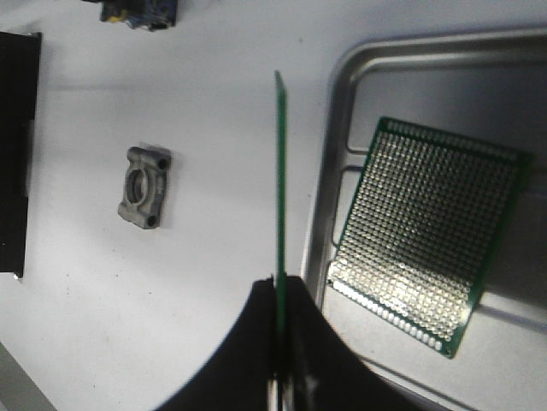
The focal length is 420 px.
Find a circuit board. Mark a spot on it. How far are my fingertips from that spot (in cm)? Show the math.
Where the fingertips would meet: at (281, 311), depth ≈ 11.7 cm
Circuit board: at (438, 192), depth ≈ 16.3 cm
Forward = object depth − fingertip depth = 16.3 − 11.7 = 4.6 cm
Right of the fingertips ≈ 6.1 cm
Down from the fingertips ≈ -3.3 cm
Total distance = √(forward² + right² + down²) = √(4.6² + 6.1² + (-3.3)²) = 8.3 cm
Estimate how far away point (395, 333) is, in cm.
17.4
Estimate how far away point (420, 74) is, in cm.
17.0
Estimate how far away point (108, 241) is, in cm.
34.3
